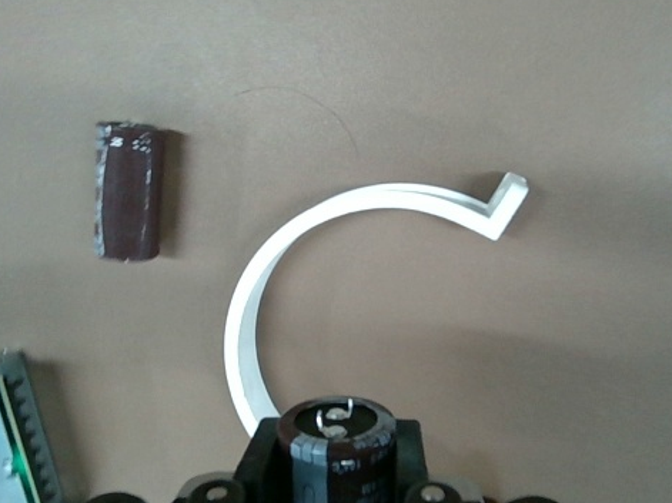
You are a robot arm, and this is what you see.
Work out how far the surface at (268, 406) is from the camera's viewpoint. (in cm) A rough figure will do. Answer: 29 centimetres
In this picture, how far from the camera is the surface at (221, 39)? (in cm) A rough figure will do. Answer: 26 centimetres
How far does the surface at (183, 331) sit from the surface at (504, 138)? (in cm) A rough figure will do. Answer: 19 centimetres
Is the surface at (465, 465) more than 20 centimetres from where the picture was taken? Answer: Yes
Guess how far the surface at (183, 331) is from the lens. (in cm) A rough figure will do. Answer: 29 centimetres
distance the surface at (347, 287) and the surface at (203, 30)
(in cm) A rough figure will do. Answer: 14 centimetres
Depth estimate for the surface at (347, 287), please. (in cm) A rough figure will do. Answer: 27 centimetres
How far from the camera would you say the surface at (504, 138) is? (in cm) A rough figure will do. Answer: 24 centimetres
